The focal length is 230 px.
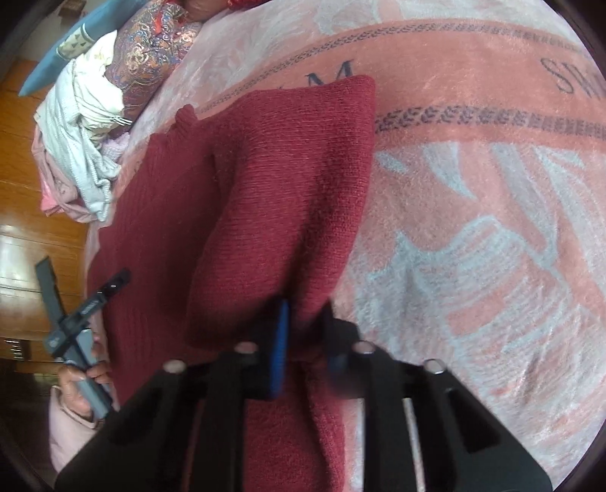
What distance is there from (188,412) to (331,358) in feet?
0.176

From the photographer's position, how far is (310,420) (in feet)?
0.365

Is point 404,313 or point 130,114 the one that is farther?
point 130,114

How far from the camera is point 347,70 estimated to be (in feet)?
0.463

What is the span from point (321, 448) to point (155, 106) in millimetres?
611

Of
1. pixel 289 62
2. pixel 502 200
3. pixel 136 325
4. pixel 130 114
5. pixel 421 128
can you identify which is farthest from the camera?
pixel 130 114

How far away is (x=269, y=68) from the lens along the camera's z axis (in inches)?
7.51

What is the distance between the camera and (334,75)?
14.6 cm

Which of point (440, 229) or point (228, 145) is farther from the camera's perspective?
point (228, 145)

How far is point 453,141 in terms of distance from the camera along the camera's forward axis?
101 mm

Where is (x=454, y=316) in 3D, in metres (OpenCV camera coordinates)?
(0.074, 0.034, 0.094)

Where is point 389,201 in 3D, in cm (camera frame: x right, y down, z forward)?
(4.5, -2.5, 11.7)

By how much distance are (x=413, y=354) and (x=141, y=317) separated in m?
0.294

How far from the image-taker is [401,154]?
0.375 feet

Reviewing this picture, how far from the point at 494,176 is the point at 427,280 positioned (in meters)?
0.070

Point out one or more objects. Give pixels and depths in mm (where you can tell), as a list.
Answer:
- pink blanket (473, 235): 93 mm
- patterned cushion (151, 56)

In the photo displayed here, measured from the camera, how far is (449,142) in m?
0.102

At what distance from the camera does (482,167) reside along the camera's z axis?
0.304 ft
